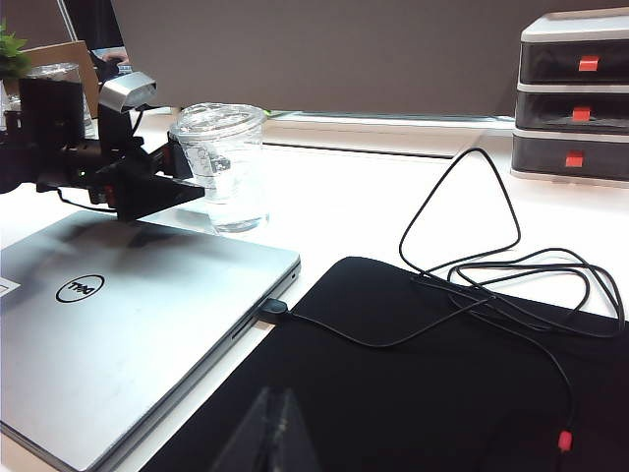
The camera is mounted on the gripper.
1. Determine the left-right offset of the cup located at <221, 167> from the fingertips. (Unit: centimeters) Format: JSON Positive means right.
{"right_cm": -9.5}
2. Is the gripper going to be short of the cup located at <221, 167> even after moving 14 centimeters in the direction it points? Format: JSON
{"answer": true}
